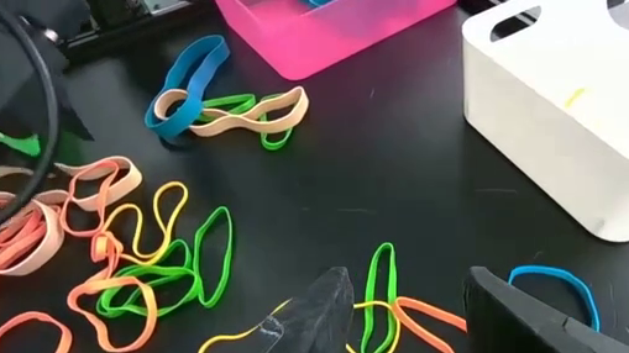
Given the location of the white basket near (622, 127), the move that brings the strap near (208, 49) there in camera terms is 38.8 centimetres right, 11.1 centimetres down and 11.2 centimetres back.
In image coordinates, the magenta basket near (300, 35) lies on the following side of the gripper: left.
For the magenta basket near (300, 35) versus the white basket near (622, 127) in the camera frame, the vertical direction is up.
